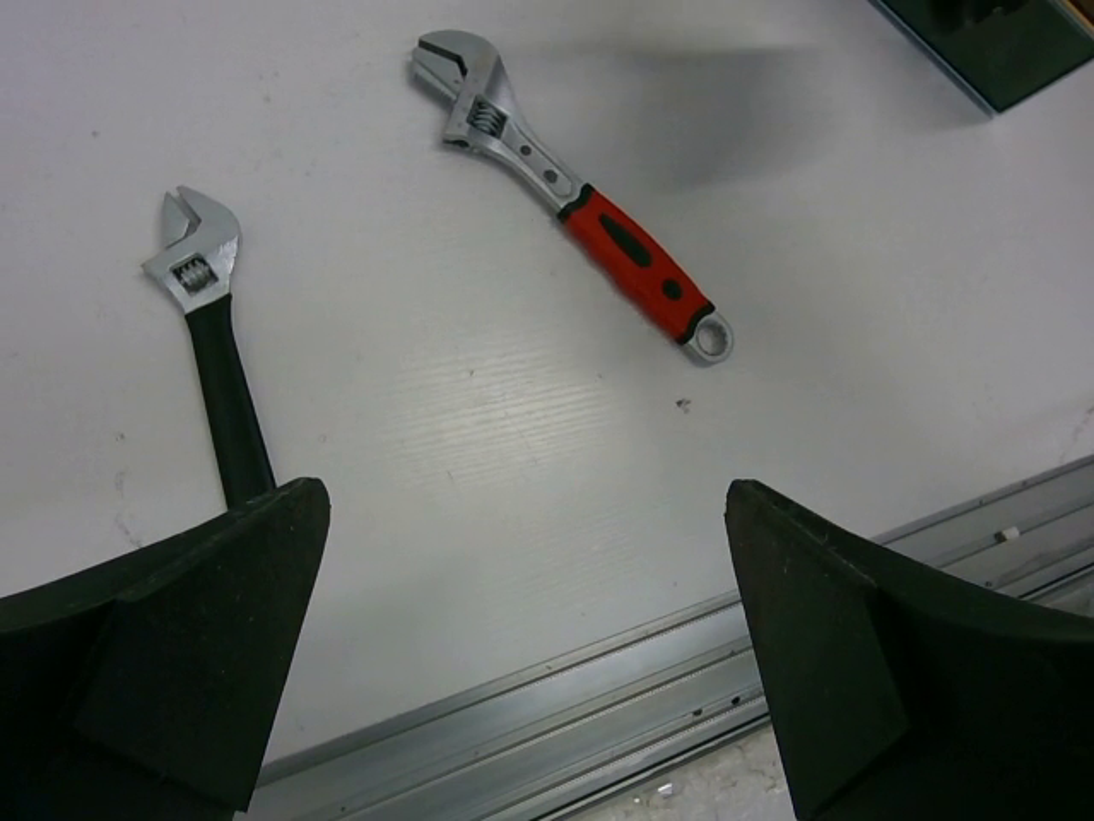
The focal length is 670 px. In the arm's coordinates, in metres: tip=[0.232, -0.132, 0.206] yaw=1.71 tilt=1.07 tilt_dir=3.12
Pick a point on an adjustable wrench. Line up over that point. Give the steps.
Adjustable wrench: pixel (457, 64)
Spot straight below the gripper: (429, 515)
Error right in the picture ~ 0.007 m
Error up in the picture ~ 0.250 m
Picture right, in the arm's axes = (cos(yaw), sin(yaw)) = (cos(1.71), sin(1.71)) = (-0.139, 0.990)
Picture up, in the arm's axes = (-sin(yaw), cos(yaw)) = (-0.990, -0.139)
Move = error right * picture right + error up * picture up = 0.007 * (-0.139, 0.990) + 0.250 * (-0.990, -0.139) = (-0.248, -0.028) m
Goal = tip + move = (0.232, -0.132) + (-0.248, -0.028) = (-0.016, -0.160) m
Length of the move = sqrt((-0.248)**2 + (-0.028)**2) = 0.250 m
Lined up to begin with (within 0.02 m)? 0.250 >= 0.02, so no
